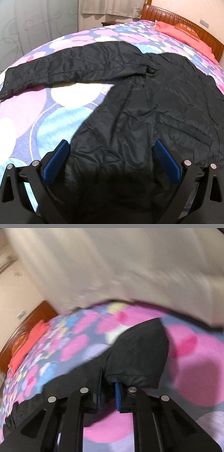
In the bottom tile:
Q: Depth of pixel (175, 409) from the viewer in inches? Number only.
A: 2.0
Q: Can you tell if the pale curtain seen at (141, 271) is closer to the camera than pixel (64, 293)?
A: yes
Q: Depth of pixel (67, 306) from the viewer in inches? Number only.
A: 28.7
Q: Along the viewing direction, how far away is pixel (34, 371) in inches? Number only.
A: 17.7
